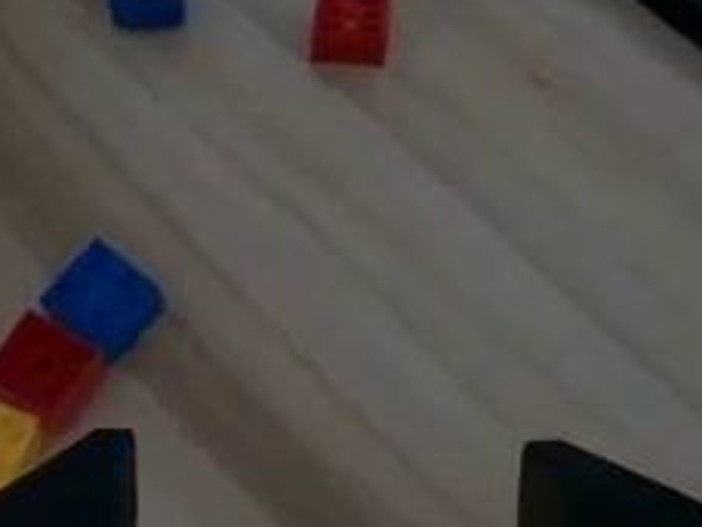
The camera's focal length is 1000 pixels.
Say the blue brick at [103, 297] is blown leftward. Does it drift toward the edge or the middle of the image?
the edge

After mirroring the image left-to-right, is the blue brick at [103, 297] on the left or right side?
right

